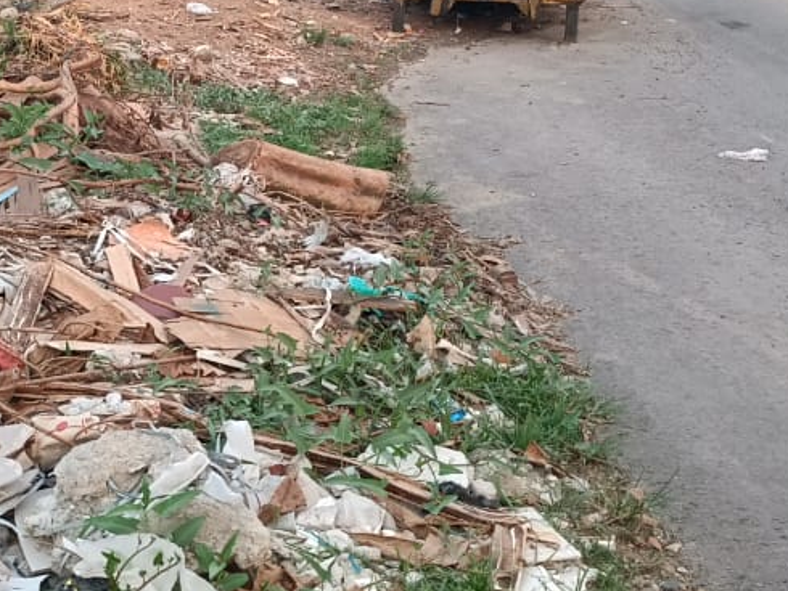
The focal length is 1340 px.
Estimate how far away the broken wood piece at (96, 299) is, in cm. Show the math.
Endpoints: (48, 268), (155, 330)
Real size ≈ 45.6 cm
Apparent size = √((155 − 48)² + (330 − 268)²) = 124 px
Distance = focal length × real size / apparent size = 1340 × 45.6 / 124 = 492.8 cm
